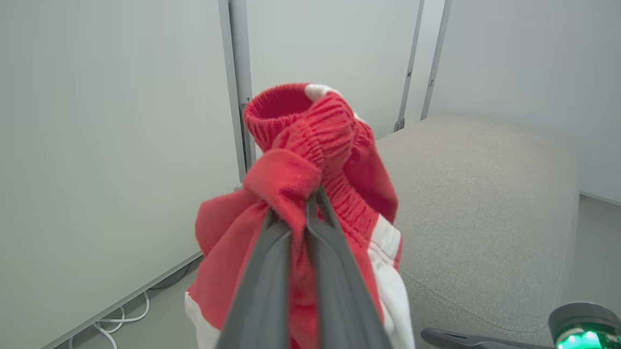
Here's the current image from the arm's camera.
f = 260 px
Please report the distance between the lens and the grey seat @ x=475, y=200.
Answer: ~53.9 cm
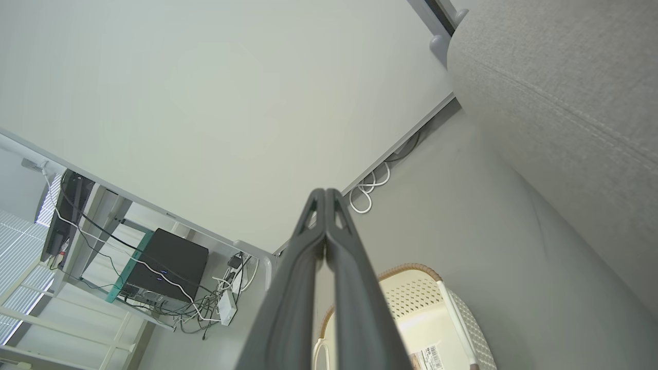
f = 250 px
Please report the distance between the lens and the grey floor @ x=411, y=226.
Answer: ~69.6 cm
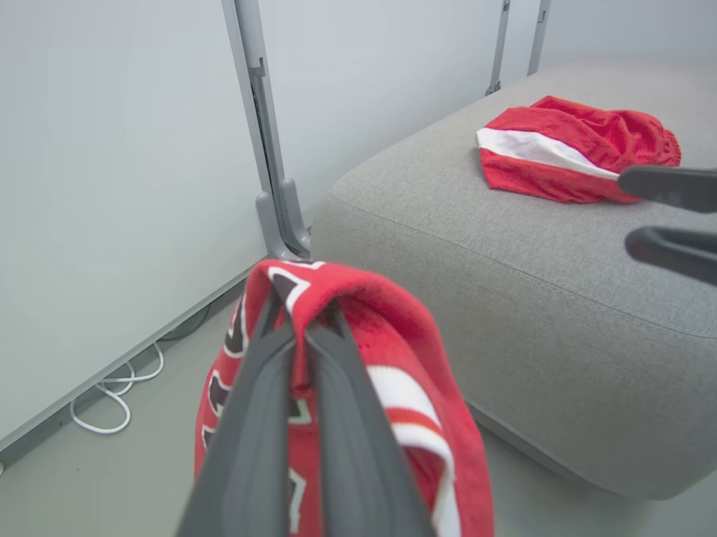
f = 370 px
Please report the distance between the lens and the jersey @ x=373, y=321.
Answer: ~9.7 cm
